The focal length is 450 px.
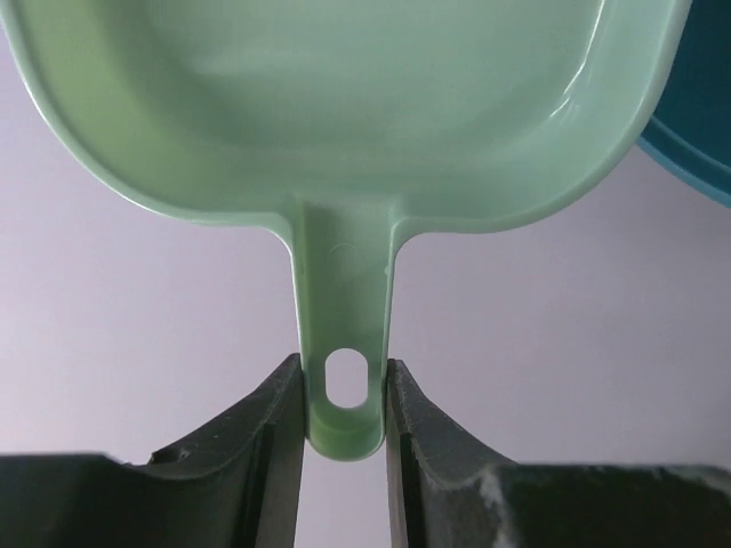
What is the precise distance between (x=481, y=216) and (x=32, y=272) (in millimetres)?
378

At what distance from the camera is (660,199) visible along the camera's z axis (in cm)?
26.5

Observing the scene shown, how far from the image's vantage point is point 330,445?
0.135 meters

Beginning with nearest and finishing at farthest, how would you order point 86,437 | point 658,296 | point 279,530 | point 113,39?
point 279,530 → point 113,39 → point 658,296 → point 86,437

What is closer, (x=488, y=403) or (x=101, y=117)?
(x=101, y=117)

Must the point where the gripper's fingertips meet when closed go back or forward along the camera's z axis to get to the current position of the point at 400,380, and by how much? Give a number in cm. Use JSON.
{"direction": "back", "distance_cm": 4.0}

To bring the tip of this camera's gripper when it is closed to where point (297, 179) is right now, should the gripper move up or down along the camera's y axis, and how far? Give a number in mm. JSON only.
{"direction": "up", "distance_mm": 51}

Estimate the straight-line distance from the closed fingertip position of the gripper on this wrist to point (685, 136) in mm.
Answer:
164

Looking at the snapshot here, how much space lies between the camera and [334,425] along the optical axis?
0.137m

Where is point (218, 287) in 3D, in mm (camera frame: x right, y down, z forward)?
(-114, 7, 330)

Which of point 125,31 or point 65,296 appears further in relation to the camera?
point 65,296

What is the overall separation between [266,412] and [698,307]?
0.313 metres

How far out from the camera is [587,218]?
272 millimetres

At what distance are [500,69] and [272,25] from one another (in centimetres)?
6.1

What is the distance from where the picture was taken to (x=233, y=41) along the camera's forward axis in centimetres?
11.5

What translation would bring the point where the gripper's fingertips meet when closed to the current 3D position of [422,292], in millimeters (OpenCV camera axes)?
(41, -14, 149)

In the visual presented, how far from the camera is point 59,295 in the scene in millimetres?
348

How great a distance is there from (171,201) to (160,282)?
0.256 metres

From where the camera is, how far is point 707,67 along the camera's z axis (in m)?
0.186

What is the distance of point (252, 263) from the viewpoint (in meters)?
0.321

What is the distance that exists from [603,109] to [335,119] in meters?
0.068

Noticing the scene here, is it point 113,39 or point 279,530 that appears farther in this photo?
point 113,39

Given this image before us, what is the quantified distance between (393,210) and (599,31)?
0.226ft

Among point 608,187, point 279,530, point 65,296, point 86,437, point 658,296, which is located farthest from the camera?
point 86,437

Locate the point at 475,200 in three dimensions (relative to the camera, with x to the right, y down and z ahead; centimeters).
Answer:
(2.6, -1.9, 11.2)

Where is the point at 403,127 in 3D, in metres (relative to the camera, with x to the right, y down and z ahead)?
(0.009, -0.042, 0.123)

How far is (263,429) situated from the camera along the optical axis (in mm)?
79
